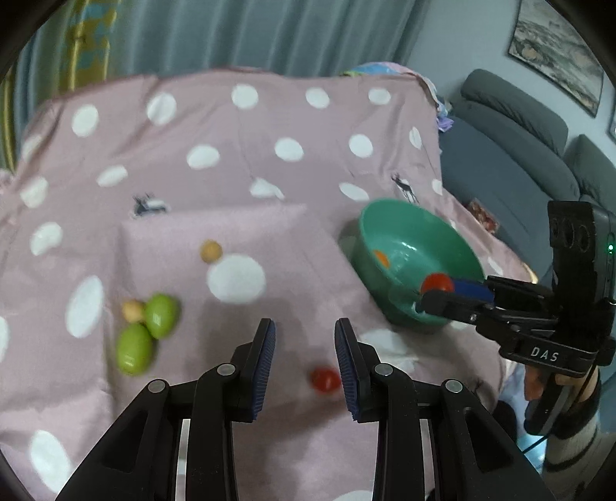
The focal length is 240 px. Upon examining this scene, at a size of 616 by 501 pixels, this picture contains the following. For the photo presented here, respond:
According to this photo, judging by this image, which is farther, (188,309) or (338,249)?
(338,249)

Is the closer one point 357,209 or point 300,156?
point 357,209

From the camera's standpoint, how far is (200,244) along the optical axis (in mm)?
278

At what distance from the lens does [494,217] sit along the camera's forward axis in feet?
1.845

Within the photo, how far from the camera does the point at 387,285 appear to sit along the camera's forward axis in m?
0.234

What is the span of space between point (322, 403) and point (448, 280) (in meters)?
0.152

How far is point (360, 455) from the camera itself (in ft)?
0.494

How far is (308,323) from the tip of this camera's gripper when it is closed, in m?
0.118

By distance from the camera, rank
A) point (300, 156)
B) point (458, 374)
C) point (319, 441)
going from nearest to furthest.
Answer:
point (319, 441) < point (458, 374) < point (300, 156)

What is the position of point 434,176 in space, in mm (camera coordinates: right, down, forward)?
(415, -279, 649)

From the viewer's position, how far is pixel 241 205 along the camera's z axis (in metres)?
0.320

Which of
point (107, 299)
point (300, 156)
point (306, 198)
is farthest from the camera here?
point (300, 156)

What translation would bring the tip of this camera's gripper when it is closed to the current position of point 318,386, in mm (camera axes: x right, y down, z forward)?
(11, 78, 65)

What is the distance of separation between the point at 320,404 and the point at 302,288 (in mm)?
130

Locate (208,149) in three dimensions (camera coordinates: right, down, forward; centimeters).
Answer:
(-20.6, -24.0, 43.3)

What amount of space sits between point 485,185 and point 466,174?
3.04 inches

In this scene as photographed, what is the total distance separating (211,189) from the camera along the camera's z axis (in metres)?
0.370

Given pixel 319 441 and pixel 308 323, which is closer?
pixel 319 441

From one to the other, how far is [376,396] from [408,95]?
78.0 cm

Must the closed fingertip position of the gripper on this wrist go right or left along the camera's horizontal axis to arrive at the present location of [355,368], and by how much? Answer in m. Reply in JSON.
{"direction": "right", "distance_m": 0.018}

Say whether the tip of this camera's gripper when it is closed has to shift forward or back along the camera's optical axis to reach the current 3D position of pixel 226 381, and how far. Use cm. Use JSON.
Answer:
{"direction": "back", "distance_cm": 6.1}

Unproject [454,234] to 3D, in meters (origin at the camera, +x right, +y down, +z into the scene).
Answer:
(0.242, -0.046, 0.330)

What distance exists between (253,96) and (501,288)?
1.974 feet

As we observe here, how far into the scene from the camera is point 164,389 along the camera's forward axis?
0.060 metres

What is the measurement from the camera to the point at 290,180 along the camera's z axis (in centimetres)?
44.9

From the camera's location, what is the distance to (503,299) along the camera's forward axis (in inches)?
5.86

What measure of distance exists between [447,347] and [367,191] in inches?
14.65
